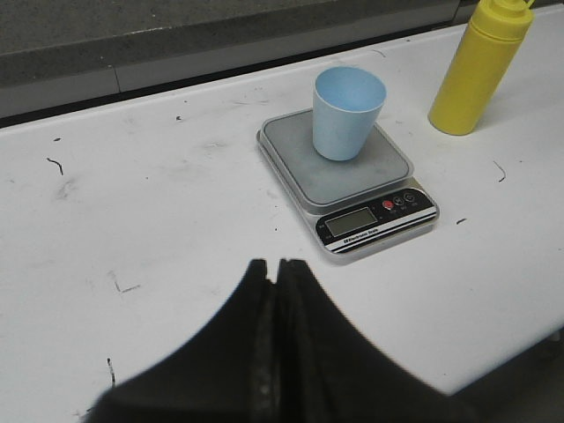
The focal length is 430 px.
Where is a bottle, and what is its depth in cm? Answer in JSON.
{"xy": [500, 22], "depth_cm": 46.6}
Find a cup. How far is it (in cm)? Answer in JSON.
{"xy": [349, 96], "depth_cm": 47.7}
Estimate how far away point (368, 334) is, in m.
0.400
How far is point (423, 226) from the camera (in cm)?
46.5
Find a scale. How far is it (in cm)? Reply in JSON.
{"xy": [363, 204], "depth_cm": 47.1}
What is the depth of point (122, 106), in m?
0.578
